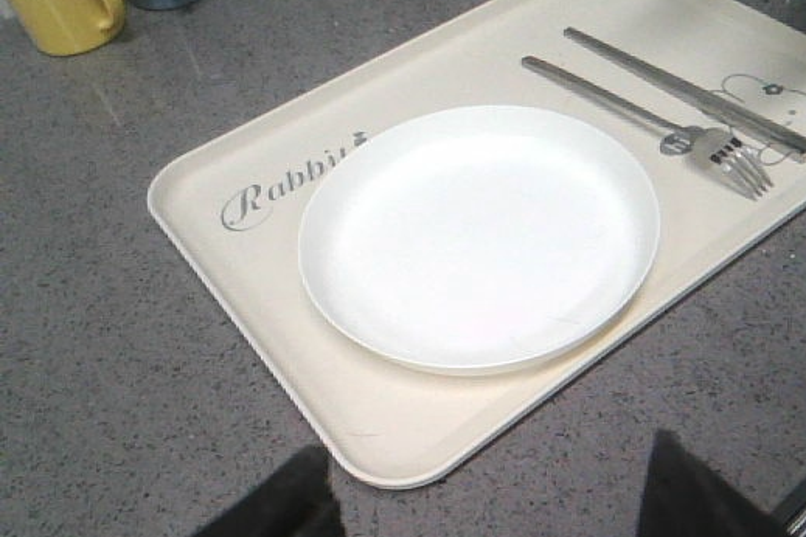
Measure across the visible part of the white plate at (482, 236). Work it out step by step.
Real span ≈ 18.0 cm
Edges: (300, 239), (657, 239)
Apparent span = 657 - 300 = 357 px
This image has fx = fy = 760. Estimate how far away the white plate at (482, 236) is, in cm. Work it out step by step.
Depth = focal length * real span / apparent span = 760 * 18.0 / 357 = 38.3 cm
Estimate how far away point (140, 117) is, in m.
0.499
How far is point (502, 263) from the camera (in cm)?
38.8
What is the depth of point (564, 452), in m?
0.327
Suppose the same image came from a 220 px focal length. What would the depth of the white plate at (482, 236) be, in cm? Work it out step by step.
Depth = focal length * real span / apparent span = 220 * 18.0 / 357 = 11.1 cm
